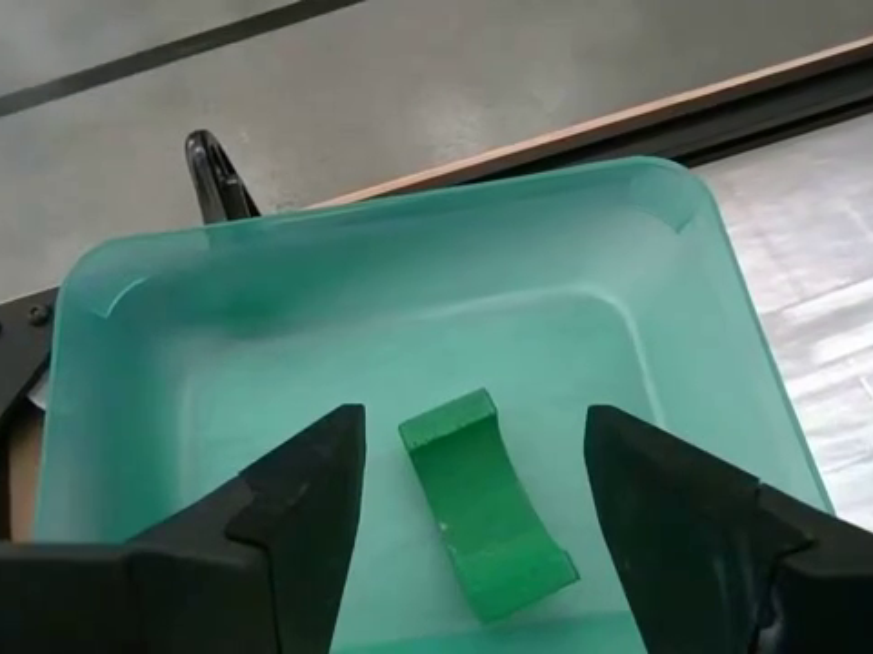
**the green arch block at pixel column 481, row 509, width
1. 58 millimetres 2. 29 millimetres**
2

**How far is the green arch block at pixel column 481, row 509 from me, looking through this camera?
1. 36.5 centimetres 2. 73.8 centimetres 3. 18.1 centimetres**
3

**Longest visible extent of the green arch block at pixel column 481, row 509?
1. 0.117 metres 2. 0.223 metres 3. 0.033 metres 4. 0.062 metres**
4

